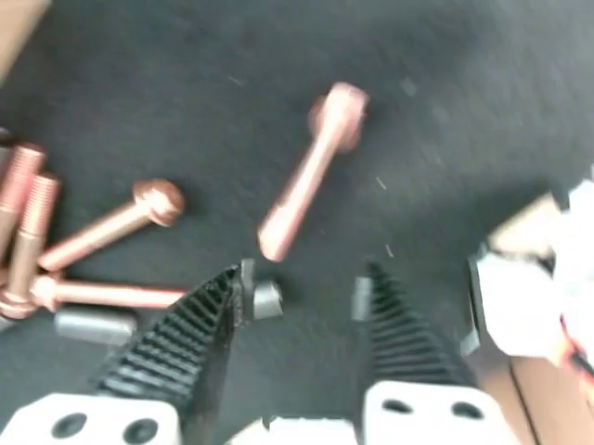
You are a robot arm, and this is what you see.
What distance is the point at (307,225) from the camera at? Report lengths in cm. 20.4 centimeters
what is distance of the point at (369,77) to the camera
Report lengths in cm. 17.1 centimeters
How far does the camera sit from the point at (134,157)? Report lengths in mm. 188 millimeters
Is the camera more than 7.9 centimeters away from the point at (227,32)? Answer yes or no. Yes
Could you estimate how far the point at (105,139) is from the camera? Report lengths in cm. 18.5 centimeters
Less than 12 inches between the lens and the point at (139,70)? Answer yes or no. Yes
